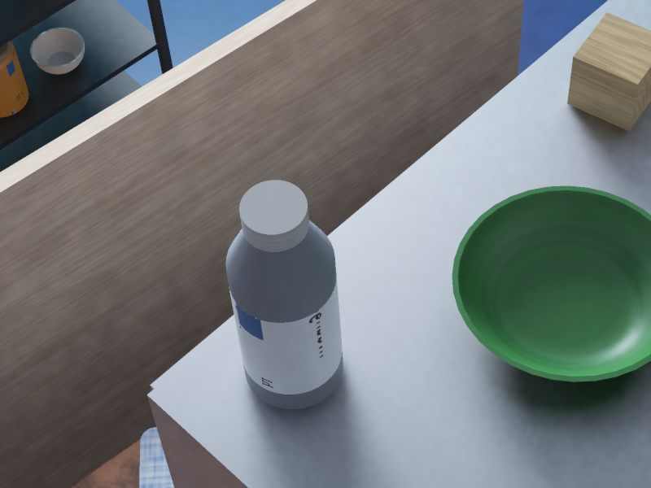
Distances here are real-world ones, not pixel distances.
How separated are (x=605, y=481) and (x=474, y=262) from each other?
0.132 m

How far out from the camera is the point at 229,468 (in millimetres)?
733

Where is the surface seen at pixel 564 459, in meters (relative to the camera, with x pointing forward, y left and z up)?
(0.728, -0.116, -0.105)

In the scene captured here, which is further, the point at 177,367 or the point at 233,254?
the point at 177,367

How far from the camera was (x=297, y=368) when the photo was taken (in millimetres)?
719

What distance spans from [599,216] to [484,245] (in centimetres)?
6.4

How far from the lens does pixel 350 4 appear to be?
152.0 centimetres

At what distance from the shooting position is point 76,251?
1.490 m

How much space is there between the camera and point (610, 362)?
0.746 m

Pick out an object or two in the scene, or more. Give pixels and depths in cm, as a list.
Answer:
- bowl (559, 283): 78.2 cm
- bottle (285, 298): 67.3 cm

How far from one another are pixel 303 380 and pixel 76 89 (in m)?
1.620

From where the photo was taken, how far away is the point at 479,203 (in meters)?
0.820

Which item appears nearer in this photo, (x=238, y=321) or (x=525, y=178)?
(x=238, y=321)

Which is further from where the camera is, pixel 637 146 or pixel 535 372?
pixel 637 146

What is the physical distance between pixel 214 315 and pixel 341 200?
200mm

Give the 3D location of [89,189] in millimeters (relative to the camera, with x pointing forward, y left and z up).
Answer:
(1440, 226, 52)

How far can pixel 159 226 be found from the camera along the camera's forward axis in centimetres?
155.3

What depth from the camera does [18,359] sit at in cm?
154.4
